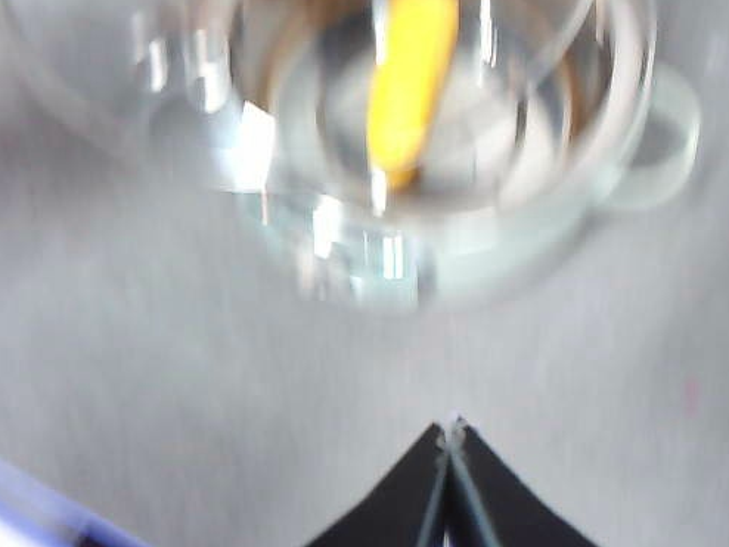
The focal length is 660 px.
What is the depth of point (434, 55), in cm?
39.8
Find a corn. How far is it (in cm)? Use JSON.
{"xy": [410, 70], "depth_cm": 39.3}
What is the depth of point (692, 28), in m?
0.495
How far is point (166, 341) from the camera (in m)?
0.431
